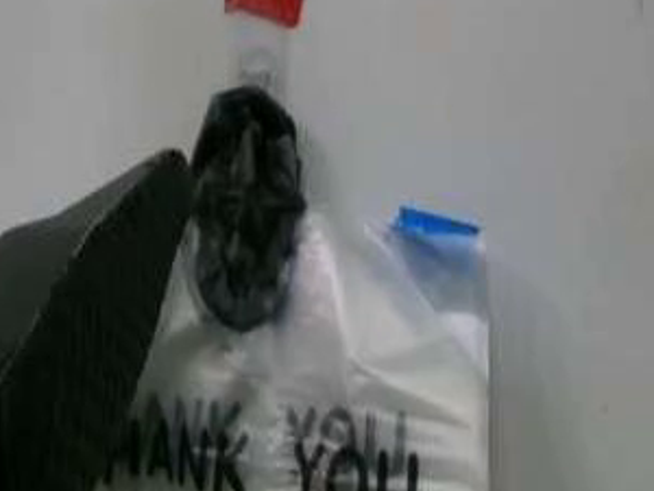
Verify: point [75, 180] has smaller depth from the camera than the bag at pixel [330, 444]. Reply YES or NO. NO
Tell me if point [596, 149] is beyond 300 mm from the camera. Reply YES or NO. YES
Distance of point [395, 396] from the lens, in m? 0.421 m
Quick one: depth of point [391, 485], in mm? 413 mm
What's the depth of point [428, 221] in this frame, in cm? 44.7 cm
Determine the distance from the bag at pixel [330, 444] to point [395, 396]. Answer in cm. 4.5 cm
